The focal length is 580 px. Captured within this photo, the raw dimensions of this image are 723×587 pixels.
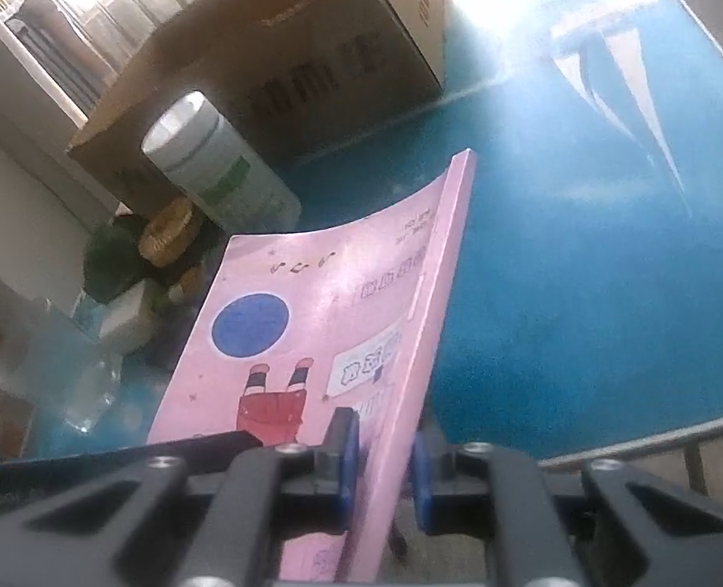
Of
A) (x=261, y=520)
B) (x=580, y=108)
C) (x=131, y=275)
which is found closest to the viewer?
(x=261, y=520)

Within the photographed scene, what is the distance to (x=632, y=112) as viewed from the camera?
28.7 cm

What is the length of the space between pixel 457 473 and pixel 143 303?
1.214ft

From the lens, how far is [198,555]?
0.062 meters

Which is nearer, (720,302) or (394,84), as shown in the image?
(720,302)

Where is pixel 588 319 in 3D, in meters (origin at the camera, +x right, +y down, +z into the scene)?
(0.097, 0.011, 0.234)

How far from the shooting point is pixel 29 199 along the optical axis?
4.194ft

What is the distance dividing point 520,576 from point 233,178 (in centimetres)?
34.2

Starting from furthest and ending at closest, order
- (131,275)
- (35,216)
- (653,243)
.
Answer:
(35,216) → (131,275) → (653,243)

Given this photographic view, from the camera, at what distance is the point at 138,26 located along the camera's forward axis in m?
2.189

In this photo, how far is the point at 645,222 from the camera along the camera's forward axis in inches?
9.62

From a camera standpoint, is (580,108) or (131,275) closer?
(580,108)

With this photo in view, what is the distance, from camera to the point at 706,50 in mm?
283

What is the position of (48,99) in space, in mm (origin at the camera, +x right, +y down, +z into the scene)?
(-702, -428, 1107)

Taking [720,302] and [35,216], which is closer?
[720,302]

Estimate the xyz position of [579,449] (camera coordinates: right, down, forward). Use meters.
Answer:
(0.084, 0.061, 0.209)

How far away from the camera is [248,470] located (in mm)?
87

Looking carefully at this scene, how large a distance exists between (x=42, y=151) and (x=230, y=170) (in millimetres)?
1127

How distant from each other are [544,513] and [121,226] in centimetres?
44.8

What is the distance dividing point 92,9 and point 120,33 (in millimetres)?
179

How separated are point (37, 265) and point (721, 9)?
5.670 feet

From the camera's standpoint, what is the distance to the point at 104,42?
224.9cm

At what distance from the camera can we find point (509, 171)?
0.313 metres
